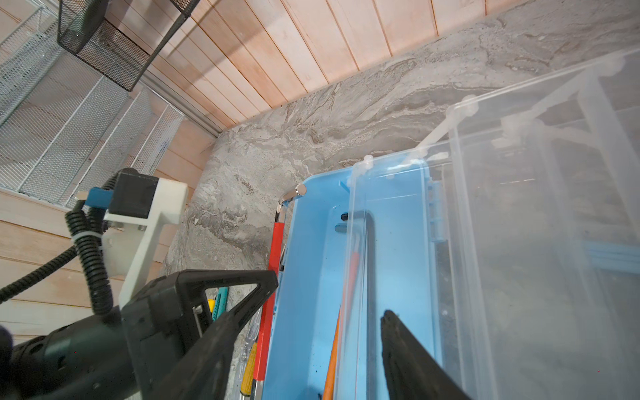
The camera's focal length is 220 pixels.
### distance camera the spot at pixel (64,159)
It's 530 millimeters away.

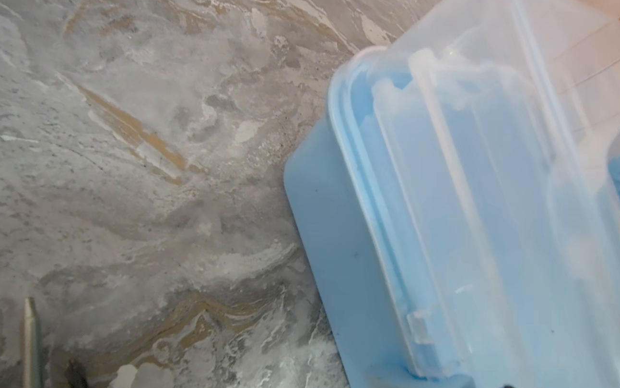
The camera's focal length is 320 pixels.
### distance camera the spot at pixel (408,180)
It's 102 millimeters away.

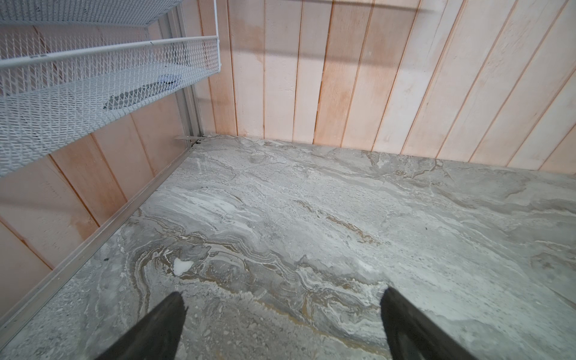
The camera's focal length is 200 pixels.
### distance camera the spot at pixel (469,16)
It's 333 millimeters away.

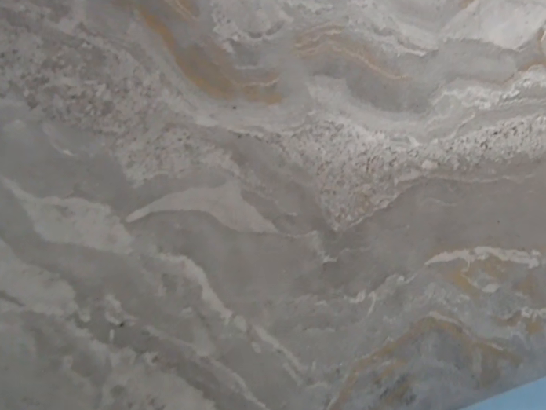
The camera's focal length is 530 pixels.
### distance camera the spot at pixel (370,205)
It's 166 millimeters away.

